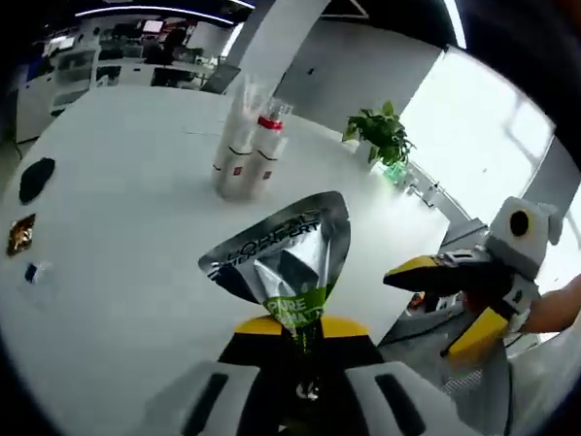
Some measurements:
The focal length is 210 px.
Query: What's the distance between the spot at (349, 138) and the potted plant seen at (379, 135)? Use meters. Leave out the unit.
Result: 0.241
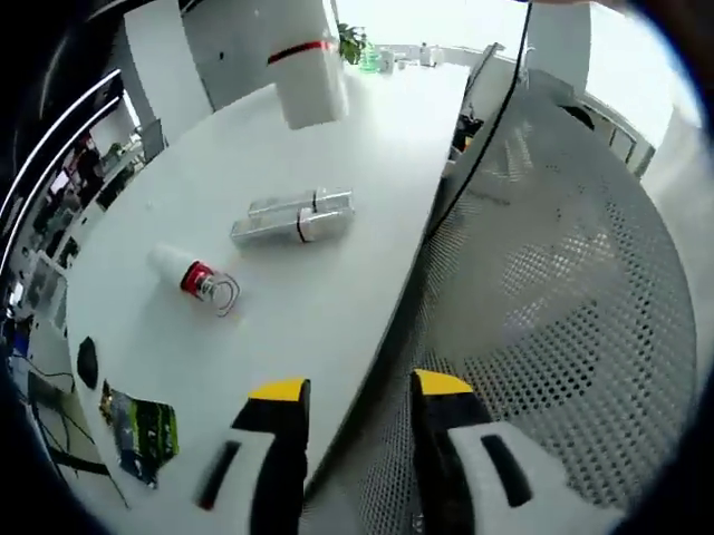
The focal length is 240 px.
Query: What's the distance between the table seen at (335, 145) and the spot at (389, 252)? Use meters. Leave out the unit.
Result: 0.250
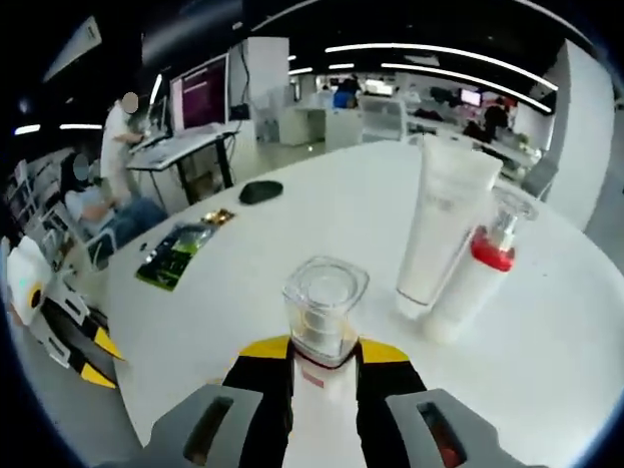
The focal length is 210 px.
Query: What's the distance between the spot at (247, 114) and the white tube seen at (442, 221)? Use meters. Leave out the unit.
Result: 4.314
